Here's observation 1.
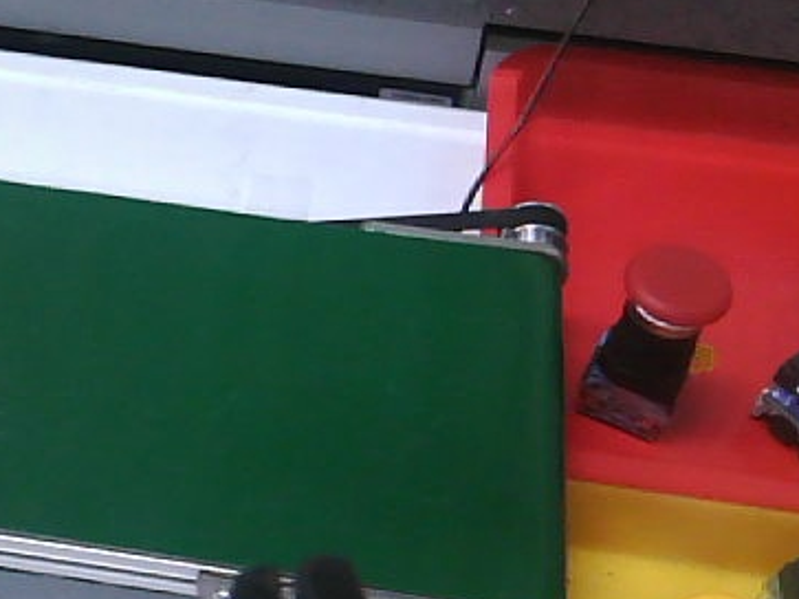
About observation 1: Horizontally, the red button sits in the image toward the right.
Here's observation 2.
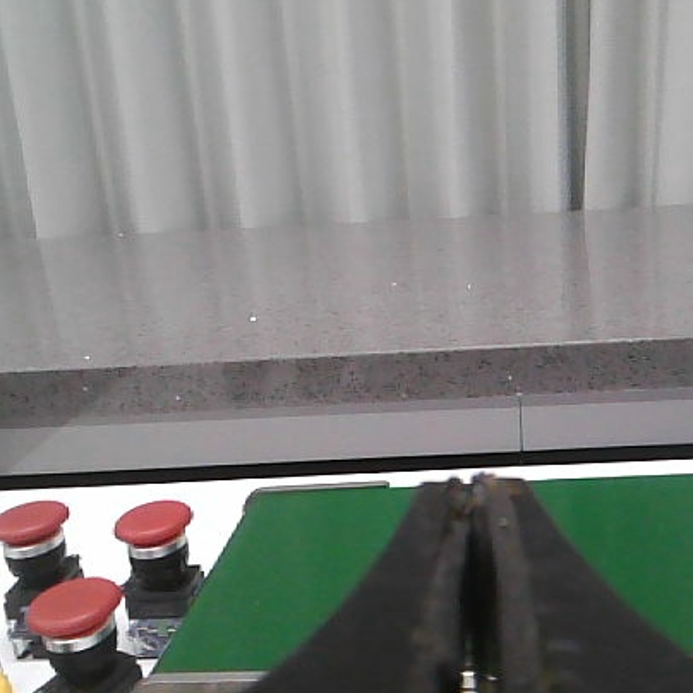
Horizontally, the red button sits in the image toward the left.
